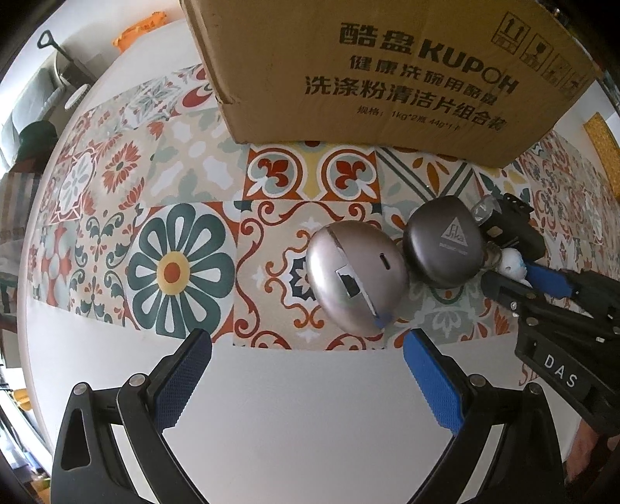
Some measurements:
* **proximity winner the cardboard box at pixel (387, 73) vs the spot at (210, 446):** the cardboard box at pixel (387, 73)
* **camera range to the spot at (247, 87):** 9.9 cm
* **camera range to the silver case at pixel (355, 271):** 11.1 cm
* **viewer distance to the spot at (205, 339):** 10.1 cm
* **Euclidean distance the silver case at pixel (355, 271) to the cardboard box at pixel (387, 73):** 10.4 cm
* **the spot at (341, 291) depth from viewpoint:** 11.2 cm
